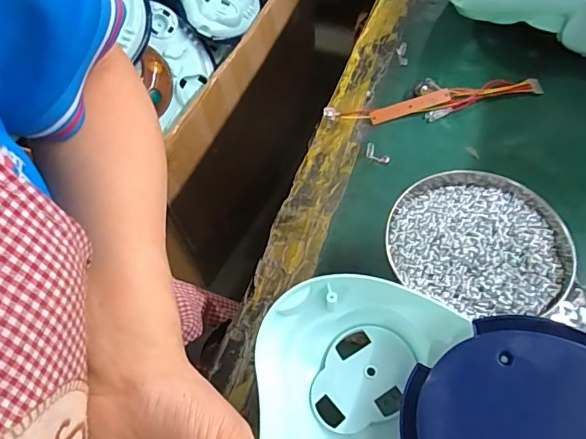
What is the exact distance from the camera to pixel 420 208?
35.2cm

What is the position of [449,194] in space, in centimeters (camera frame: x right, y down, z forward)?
(11.9, -1.9, 35.7)

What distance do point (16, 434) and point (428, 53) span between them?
49.6cm

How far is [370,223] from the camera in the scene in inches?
15.60

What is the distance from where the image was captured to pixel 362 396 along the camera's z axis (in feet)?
0.884

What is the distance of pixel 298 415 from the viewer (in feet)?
0.870

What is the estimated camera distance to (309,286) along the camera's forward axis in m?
0.277

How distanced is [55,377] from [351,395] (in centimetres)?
15.7

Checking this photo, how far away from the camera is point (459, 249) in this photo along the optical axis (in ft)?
1.093

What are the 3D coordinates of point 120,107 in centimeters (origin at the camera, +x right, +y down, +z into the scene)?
(-10.4, -6.8, 28.4)

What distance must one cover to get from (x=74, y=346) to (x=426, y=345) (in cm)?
18.8

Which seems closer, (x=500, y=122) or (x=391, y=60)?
(x=500, y=122)

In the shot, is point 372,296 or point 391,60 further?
point 391,60

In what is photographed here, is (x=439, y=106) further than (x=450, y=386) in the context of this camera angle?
Yes

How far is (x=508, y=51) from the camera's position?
1.653 feet

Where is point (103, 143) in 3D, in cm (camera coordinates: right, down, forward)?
(-10.9, -4.4, 27.0)

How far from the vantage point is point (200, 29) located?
2.728ft

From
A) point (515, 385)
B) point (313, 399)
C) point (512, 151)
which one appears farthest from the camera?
point (512, 151)

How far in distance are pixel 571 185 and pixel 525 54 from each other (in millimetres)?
165

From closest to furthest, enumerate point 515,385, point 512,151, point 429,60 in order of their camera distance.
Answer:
point 515,385
point 512,151
point 429,60

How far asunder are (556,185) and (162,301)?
35.2 cm

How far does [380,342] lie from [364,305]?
2.4cm

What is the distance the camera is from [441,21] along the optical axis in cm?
53.6
